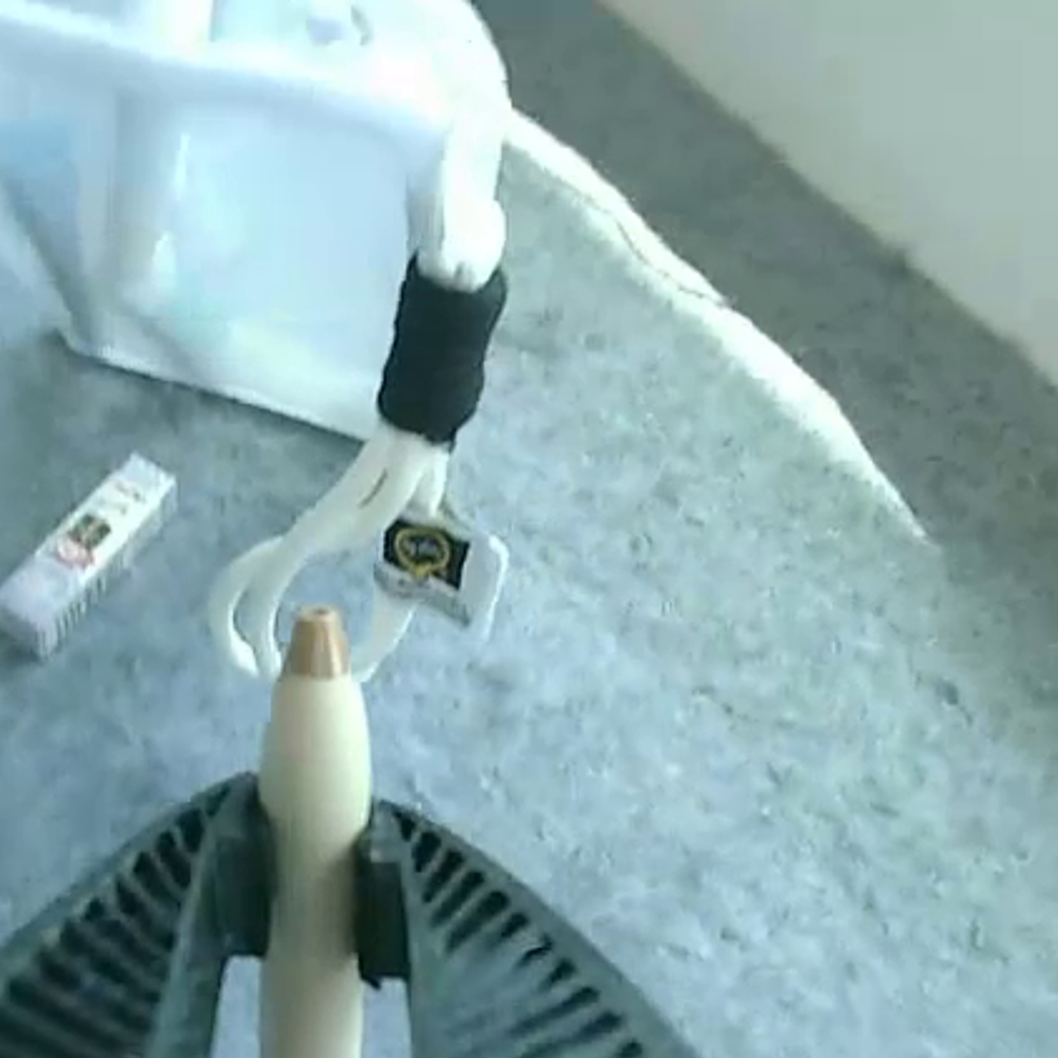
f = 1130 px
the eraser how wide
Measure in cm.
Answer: About 1.9 centimetres
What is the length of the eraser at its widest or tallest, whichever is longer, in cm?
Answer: About 5.9 centimetres
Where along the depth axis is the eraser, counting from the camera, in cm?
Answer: About 28.6 centimetres
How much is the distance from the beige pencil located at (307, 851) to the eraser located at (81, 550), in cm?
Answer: About 18.2 centimetres
